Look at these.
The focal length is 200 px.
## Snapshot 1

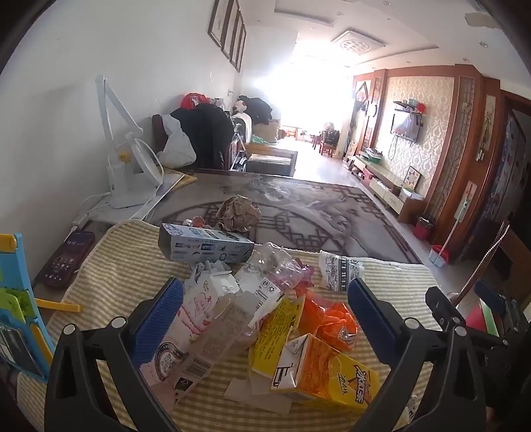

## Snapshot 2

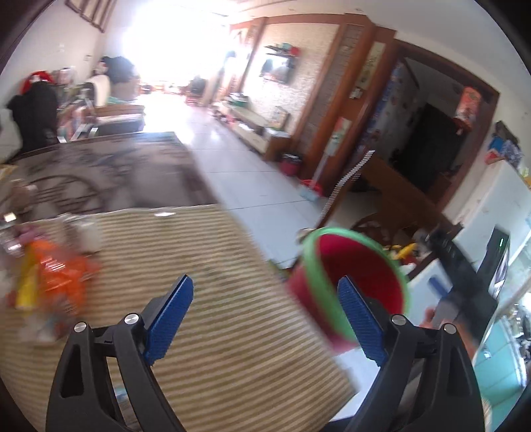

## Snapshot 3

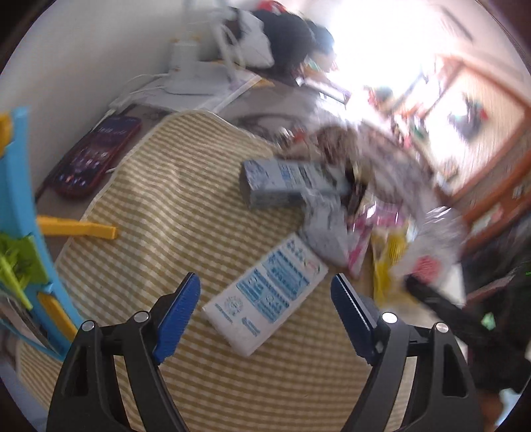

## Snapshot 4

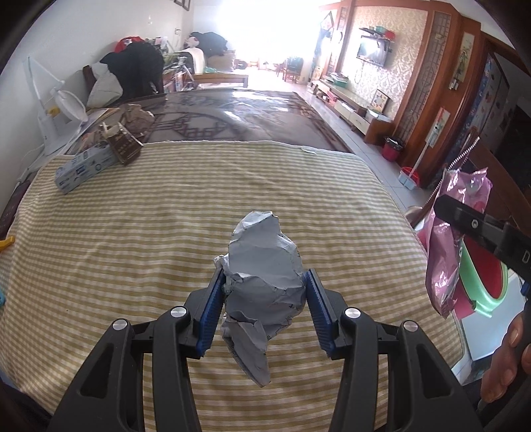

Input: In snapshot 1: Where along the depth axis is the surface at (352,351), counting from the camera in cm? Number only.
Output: 22.2
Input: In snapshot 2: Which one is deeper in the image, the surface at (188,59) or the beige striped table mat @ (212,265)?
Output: surface at (188,59)
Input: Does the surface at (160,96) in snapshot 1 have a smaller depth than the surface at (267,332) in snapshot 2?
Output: no
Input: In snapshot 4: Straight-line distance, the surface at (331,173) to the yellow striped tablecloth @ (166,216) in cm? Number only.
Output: 26.0
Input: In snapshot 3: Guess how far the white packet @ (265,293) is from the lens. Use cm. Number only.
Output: 15.6
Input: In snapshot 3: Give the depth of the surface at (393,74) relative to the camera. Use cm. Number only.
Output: 303.2
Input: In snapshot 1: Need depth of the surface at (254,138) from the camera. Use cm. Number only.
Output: 270.9
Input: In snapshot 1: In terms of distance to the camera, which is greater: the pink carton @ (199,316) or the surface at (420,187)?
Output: surface at (420,187)
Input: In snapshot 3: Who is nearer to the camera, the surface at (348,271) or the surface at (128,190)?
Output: surface at (128,190)
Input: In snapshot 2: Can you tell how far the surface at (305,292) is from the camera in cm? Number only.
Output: 30.4
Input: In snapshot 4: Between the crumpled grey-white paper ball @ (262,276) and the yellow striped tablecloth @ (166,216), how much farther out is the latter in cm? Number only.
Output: 12.4
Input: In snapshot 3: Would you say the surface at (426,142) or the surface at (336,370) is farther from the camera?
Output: surface at (426,142)
